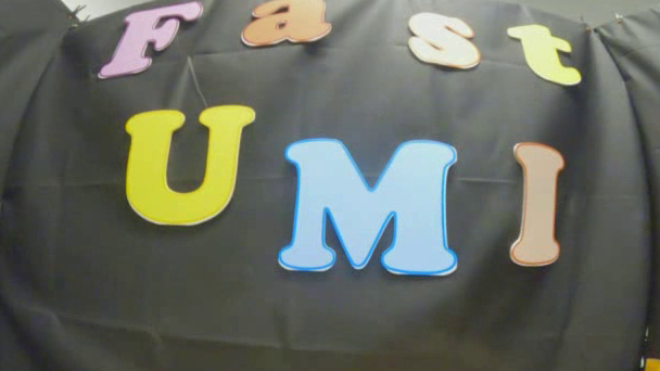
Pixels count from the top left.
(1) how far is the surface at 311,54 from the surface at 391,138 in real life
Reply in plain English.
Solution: approx 33.5 centimetres
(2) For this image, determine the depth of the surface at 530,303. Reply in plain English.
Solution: 67.7 centimetres.
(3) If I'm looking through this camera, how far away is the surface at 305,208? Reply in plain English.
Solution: Its depth is about 73.1 centimetres.
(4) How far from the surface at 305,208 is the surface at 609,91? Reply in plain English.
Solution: That's roughly 94.3 centimetres.
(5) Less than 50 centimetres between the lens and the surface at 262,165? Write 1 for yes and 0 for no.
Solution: 0
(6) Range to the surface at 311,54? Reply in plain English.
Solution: About 85.4 centimetres from the camera.
